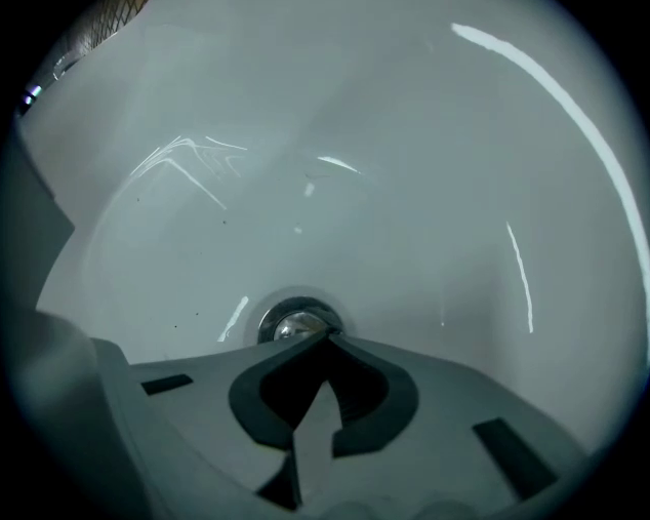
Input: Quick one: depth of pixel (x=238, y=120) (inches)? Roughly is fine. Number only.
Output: 6
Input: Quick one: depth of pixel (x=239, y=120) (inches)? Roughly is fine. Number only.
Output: 6
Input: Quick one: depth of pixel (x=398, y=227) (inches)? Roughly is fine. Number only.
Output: 5
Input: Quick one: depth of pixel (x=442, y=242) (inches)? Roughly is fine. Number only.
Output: 5
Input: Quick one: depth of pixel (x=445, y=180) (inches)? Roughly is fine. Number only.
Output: 4
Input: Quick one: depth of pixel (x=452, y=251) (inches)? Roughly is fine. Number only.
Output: 4
